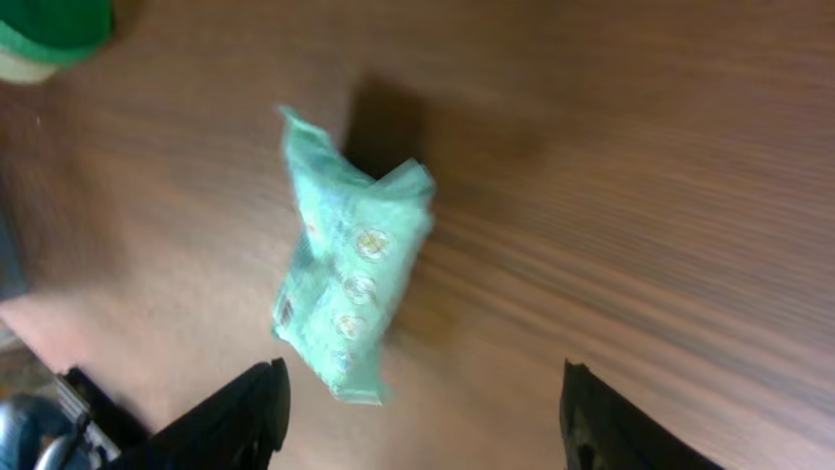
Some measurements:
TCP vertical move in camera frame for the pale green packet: Up.
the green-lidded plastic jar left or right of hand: Left.
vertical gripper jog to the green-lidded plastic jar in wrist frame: Up by 3.1 in.
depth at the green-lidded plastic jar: 9.8 in.
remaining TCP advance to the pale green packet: 2.3 in.
